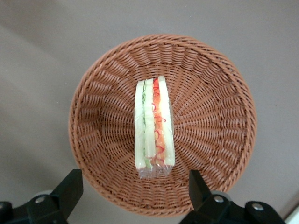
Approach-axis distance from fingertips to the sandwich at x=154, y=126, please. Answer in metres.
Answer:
Approx. 0.078 metres.
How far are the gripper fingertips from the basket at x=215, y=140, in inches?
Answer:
roughly 8.2 inches
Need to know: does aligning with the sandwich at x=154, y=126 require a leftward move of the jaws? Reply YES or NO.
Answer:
NO.
